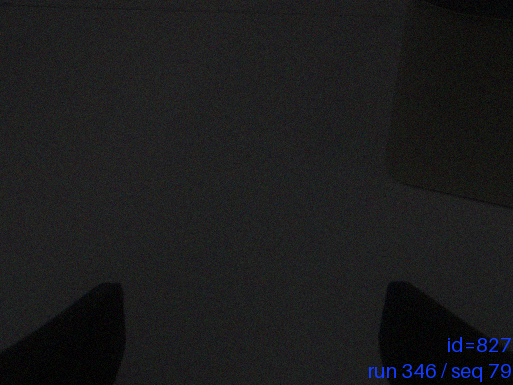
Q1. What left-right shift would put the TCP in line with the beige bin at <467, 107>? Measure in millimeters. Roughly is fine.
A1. Right: 174 millimeters

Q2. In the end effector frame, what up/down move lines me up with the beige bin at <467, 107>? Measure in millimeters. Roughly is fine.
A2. Up: 13 millimeters

